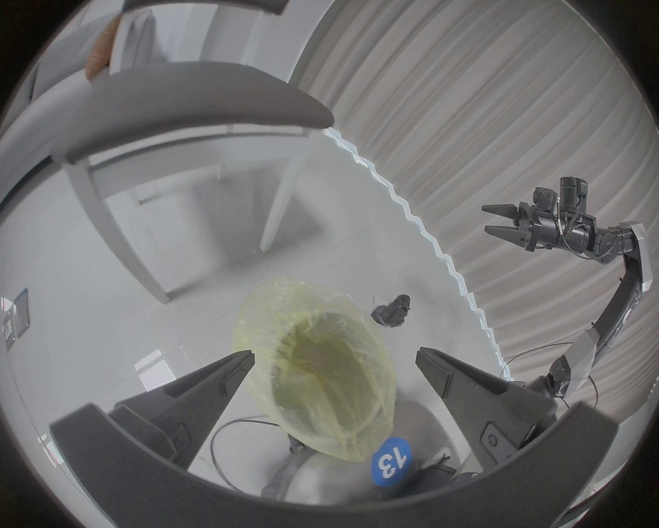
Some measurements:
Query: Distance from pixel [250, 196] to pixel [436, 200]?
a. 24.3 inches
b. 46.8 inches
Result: b
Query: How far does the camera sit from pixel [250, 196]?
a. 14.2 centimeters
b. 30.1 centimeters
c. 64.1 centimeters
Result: c
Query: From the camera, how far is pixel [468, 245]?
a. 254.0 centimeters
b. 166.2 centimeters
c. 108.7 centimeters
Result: c
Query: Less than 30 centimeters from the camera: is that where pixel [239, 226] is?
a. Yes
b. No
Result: b
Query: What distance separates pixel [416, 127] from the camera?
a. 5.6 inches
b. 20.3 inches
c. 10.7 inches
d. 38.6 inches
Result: d
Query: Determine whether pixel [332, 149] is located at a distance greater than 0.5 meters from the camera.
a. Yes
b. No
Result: a
